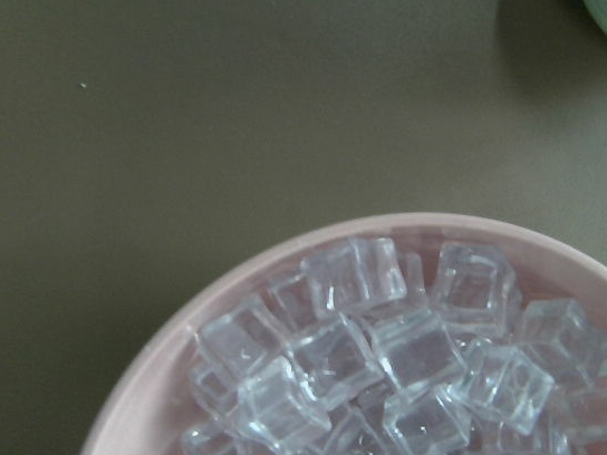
Query: Give the 3D distance separating the spot at [386, 263] and the spot at [30, 63]. Tell me briefly.
Result: About 7.2in apart.
Query: Give the 3D distance separating the spot at [425, 3] and the spot at [560, 189]. Tell me briefly.
Result: About 4.4in apart.
Query: Give the 3D distance separating the spot at [132, 427] and the spot at [338, 447]. Tell me briefly.
Result: About 2.8in apart.
Query: Could you figure out which of the spot at [560, 189] and the spot at [338, 447] is farther away? Tell me briefly.
Result: The spot at [560, 189].
Query: Which is at a greater distance from the camera, the spot at [30, 63] or the spot at [386, 263]? Tell me briefly.
Result: It would be the spot at [30, 63].
